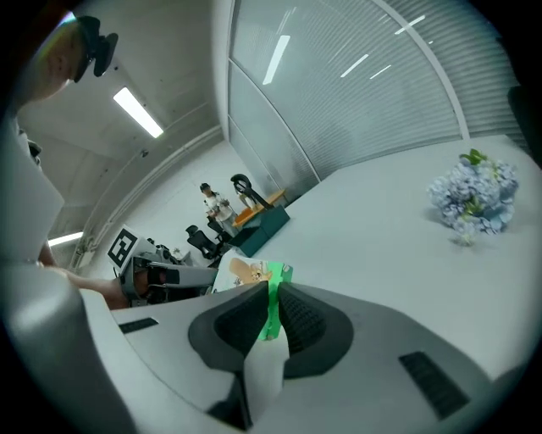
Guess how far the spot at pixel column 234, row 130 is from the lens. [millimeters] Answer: 2293
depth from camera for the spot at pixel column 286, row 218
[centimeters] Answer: 58.9
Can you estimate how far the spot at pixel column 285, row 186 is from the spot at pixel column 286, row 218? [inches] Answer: 62.2
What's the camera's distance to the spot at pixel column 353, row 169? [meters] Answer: 0.687
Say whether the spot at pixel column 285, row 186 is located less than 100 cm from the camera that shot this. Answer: no
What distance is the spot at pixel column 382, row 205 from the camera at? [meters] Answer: 0.261
